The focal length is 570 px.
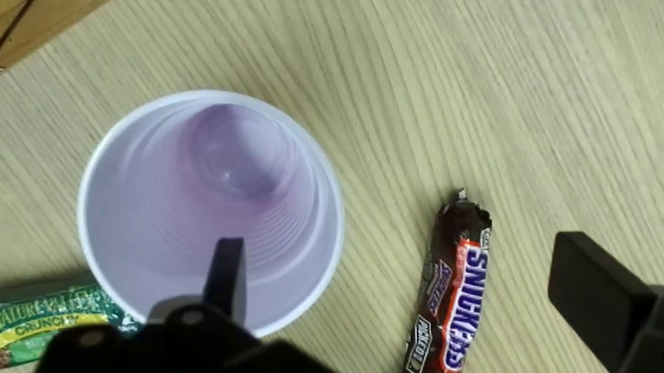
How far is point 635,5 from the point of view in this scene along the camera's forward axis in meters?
0.304

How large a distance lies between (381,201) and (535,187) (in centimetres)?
8.5

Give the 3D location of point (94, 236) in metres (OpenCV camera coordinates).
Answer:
(-0.082, 0.017, 0.191)

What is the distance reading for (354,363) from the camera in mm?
346

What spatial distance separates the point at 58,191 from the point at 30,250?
0.040 m

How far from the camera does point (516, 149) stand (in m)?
0.319

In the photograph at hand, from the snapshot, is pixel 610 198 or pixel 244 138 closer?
pixel 244 138

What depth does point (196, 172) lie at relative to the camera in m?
0.300

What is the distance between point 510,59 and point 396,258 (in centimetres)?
12.3

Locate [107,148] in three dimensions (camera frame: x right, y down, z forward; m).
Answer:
(-0.072, -0.012, 0.180)

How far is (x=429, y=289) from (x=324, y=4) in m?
0.162

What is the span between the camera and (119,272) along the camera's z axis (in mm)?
201

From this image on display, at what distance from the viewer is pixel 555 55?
0.307 metres

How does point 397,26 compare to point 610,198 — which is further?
point 610,198

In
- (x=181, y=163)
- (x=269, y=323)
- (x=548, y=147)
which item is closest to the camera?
(x=269, y=323)

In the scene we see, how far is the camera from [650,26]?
307mm

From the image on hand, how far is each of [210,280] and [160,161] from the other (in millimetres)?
133

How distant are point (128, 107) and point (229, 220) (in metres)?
0.081

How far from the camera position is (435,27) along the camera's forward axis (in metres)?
0.299

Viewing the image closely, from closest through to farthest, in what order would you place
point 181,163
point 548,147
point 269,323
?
point 269,323, point 181,163, point 548,147

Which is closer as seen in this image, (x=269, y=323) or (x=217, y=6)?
(x=269, y=323)

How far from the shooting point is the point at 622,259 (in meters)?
0.340

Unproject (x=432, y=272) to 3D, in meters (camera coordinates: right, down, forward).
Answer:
(0.055, 0.047, 0.318)
